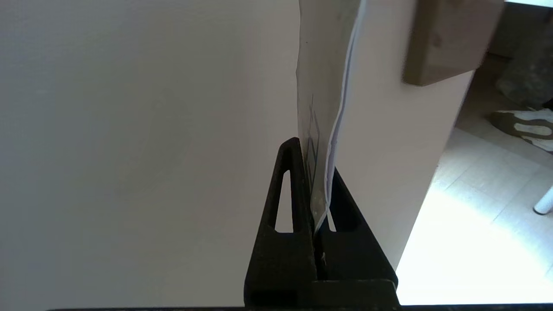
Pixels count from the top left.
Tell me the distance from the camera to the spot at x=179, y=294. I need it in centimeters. ~33.0 cm
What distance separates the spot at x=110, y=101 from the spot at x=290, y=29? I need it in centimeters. ~12.0 cm
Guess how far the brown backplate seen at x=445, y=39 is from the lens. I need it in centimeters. ~22.1 cm
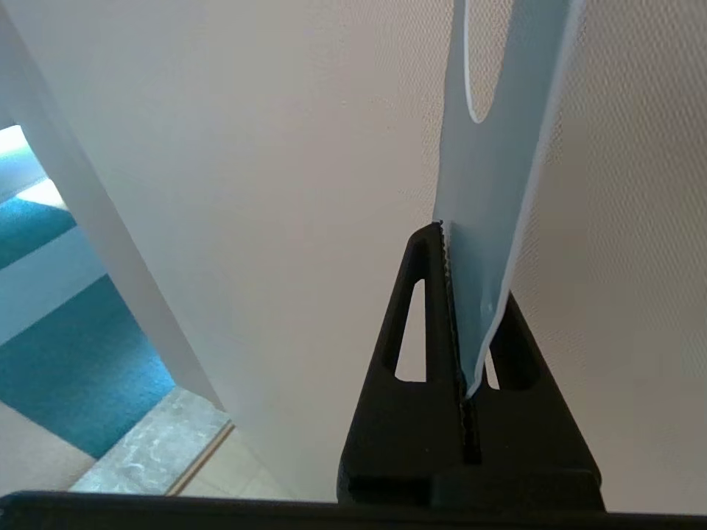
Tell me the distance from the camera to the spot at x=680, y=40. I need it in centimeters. ~10.6 cm
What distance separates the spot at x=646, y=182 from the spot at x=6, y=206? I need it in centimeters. ~286.3 cm
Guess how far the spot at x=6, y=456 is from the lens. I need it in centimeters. ~126.4 cm
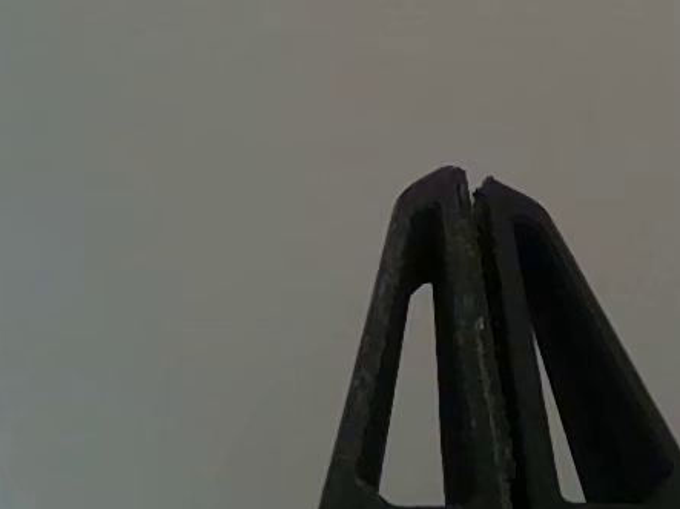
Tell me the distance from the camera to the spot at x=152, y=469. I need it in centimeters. ~74.8 cm
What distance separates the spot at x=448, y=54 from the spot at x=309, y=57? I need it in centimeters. ~7.1 cm
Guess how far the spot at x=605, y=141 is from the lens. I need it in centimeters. ~53.5 cm
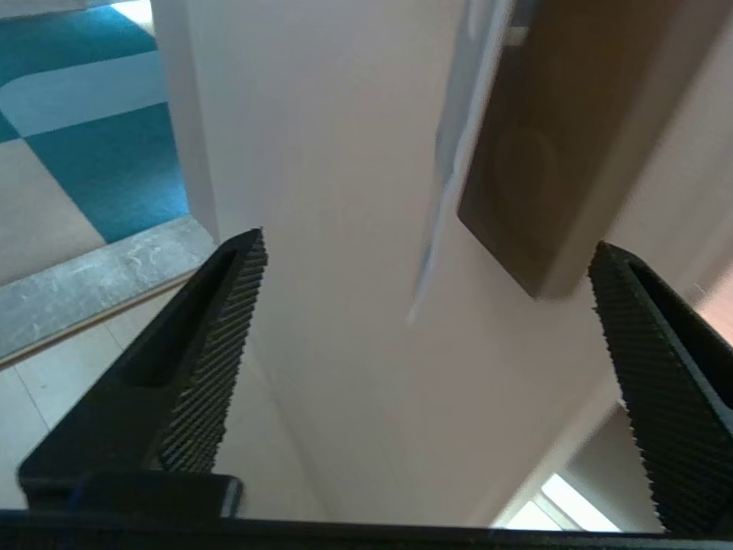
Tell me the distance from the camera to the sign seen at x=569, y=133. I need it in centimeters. ~18.7 cm
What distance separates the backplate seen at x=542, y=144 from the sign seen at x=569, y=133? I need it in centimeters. ~1.5 cm
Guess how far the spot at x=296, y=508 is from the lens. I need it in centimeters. ~95.2 cm
